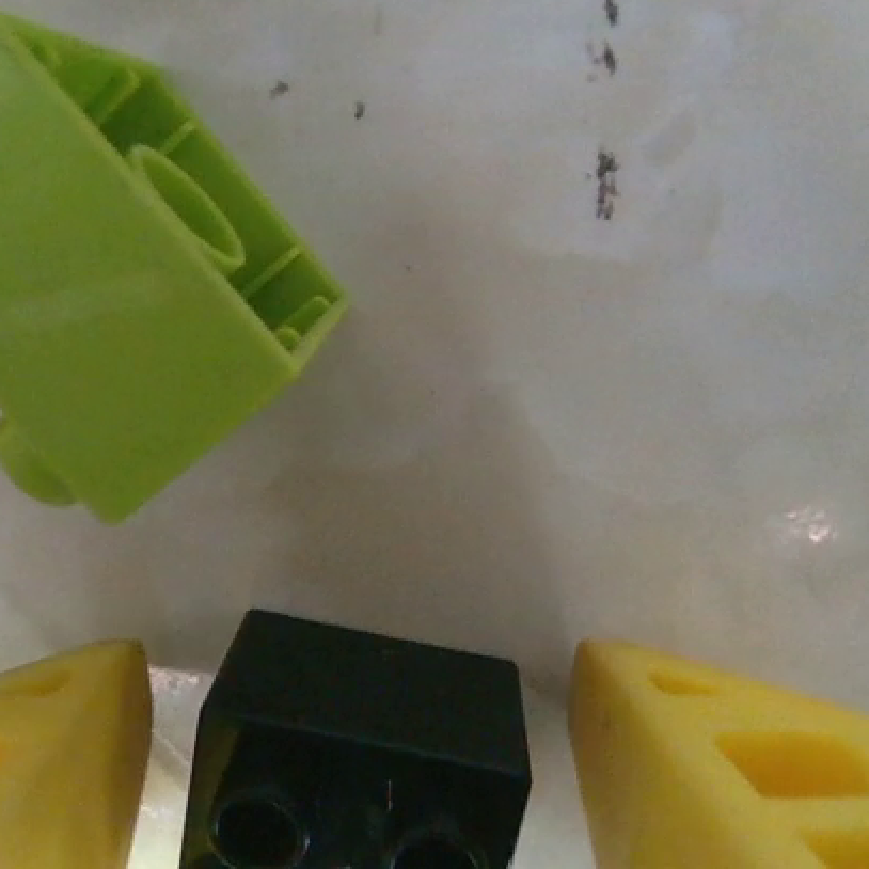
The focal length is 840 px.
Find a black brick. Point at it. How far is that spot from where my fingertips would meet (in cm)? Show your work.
Where the fingertips would meet: at (362, 682), depth ≈ 9.3 cm
Black brick: at (359, 729), depth ≈ 7.9 cm
Forward = object depth − fingertip depth = 7.9 − 9.3 = -1.4 cm
Right of the fingertips ≈ 0.0 cm
Down from the fingertips ≈ -0.1 cm
Straight-line distance = √(forward² + right² + down²) = √((-1.4)² + 0.0² + (-0.1)²) = 1.4 cm
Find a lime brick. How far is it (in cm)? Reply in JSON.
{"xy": [77, 261], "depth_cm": 5.7}
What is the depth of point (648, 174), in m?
0.081
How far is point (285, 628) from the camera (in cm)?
9.3
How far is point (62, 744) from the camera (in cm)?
6.8
